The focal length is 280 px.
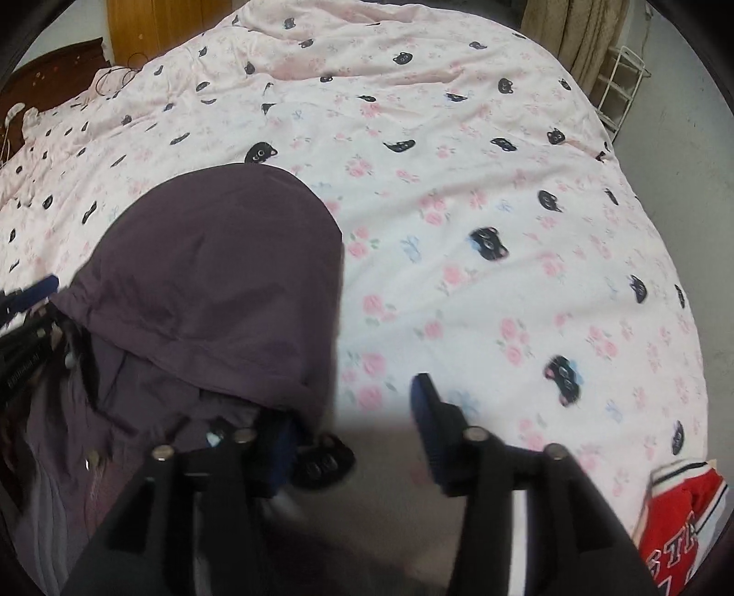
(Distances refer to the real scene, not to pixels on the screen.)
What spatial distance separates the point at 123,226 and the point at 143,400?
10.7 centimetres

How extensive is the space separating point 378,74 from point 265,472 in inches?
19.65

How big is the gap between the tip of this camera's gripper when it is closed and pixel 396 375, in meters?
0.020

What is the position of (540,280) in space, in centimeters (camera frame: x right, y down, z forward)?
(12.8, -2.0, 16.9)

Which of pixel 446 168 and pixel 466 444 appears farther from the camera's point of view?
pixel 446 168

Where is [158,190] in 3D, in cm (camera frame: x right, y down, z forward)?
(-13.6, -8.1, 14.4)

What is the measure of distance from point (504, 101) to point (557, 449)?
452 millimetres

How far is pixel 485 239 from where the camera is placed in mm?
184

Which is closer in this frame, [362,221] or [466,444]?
[466,444]

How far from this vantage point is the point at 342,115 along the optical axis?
0.262 m

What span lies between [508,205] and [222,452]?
256mm

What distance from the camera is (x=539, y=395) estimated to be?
0.433 feet

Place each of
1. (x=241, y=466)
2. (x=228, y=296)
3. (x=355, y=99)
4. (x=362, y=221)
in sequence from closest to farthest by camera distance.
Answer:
(x=241, y=466) → (x=228, y=296) → (x=362, y=221) → (x=355, y=99)

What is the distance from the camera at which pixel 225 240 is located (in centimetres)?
12.4

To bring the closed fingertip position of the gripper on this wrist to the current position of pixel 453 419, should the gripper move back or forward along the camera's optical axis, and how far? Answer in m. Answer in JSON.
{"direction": "back", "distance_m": 0.043}

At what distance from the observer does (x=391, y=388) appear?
0.438ft

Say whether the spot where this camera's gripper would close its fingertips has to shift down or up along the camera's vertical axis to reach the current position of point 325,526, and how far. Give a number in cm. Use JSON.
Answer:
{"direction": "down", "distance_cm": 6.0}

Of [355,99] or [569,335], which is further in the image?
[355,99]

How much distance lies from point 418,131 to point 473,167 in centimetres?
7.8

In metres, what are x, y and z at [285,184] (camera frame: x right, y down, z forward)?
(-0.043, -0.073, 0.149)

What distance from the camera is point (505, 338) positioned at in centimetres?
14.9

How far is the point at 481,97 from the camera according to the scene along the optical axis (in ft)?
0.973

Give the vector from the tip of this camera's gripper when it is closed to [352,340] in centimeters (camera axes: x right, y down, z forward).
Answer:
(-0.5, -2.1, 1.6)

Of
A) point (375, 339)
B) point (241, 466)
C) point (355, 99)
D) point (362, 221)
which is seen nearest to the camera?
point (241, 466)

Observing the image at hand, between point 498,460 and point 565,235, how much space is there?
22.3 centimetres

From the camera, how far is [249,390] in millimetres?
94

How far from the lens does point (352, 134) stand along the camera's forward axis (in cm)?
24.6
